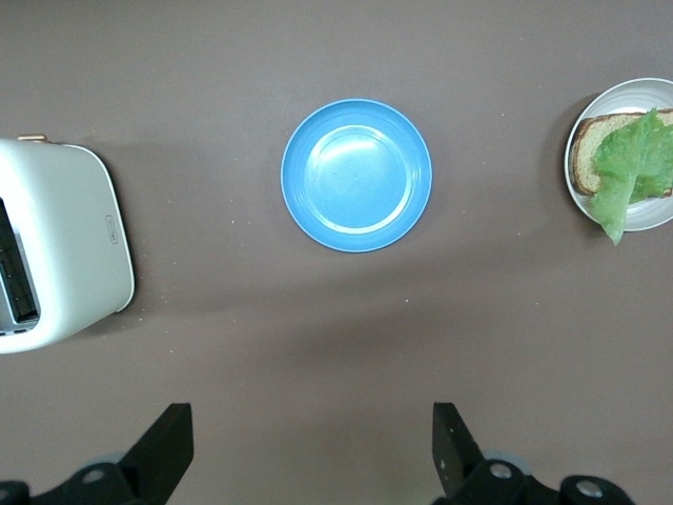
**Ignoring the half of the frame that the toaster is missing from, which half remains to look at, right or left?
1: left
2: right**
1: left

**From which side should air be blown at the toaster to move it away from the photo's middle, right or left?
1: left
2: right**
2: right

